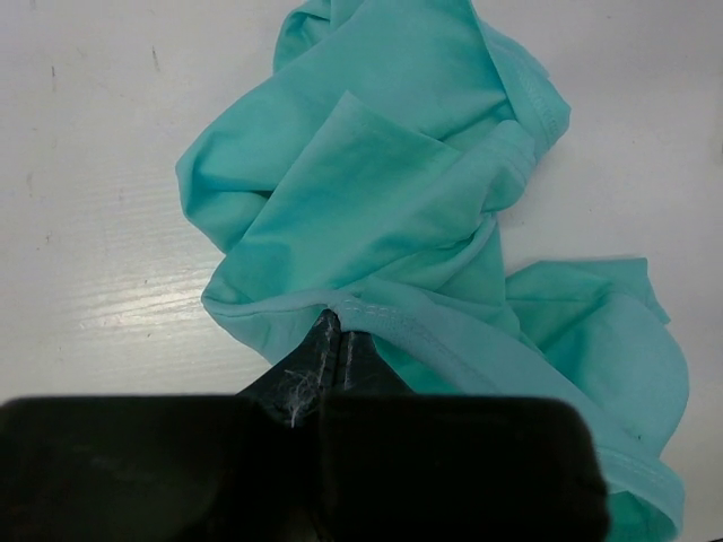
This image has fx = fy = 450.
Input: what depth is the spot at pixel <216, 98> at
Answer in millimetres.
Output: Roughly 292 millimetres.
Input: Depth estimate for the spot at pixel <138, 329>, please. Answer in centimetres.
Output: Approximately 27.8 centimetres.
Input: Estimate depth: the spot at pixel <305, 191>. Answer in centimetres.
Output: Maybe 24.4 centimetres.
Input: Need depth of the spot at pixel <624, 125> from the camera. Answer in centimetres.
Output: About 32.0 centimetres from the camera.
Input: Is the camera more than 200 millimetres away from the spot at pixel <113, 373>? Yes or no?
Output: Yes
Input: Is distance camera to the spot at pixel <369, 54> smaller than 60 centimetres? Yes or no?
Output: Yes
